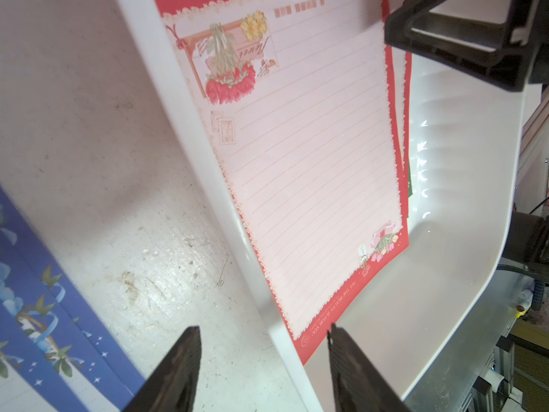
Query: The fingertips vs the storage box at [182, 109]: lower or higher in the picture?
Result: Lower.
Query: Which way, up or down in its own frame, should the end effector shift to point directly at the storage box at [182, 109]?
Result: Up.
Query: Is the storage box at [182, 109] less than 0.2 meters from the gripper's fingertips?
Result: Yes.
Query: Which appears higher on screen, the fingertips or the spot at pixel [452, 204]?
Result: The spot at pixel [452, 204].
